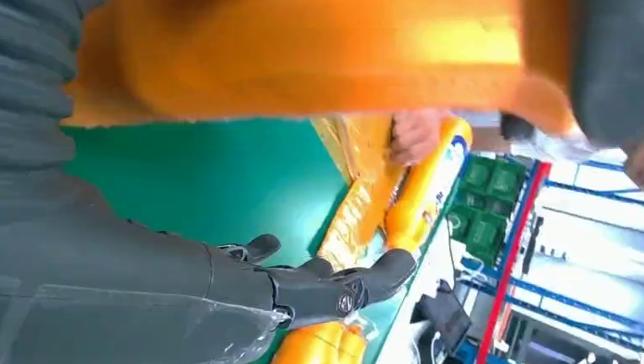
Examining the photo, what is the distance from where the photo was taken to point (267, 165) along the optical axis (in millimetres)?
381

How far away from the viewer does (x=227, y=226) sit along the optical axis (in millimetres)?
349

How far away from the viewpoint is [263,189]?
38.0 centimetres

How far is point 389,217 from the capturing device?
0.59 m

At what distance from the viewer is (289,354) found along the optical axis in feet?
1.32

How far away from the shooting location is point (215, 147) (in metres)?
0.32

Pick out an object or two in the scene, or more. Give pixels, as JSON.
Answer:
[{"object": "bottle", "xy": [319, 42]}]
